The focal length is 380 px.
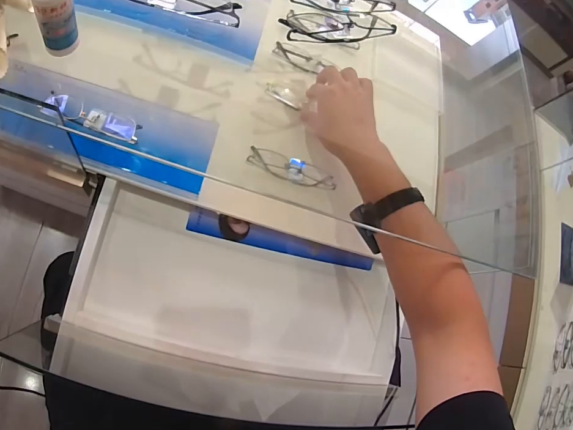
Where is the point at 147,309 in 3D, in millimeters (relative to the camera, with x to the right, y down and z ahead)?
(-188, 136, 488)

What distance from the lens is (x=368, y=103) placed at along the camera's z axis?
0.492m

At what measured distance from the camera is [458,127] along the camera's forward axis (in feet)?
6.266

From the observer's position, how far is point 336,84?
1.585ft

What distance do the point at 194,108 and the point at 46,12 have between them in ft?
1.029

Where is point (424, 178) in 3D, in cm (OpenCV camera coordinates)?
(24.8, -5.9, 63.6)

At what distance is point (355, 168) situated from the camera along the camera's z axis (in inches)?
17.93

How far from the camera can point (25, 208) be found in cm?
93.4

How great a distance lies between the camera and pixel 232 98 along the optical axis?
1.717 ft

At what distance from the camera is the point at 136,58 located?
0.471 m

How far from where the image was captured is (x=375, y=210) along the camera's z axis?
0.503m

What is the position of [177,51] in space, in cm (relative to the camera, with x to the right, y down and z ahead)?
(-15.6, -24.0, 49.8)

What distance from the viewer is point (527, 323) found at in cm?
74.6
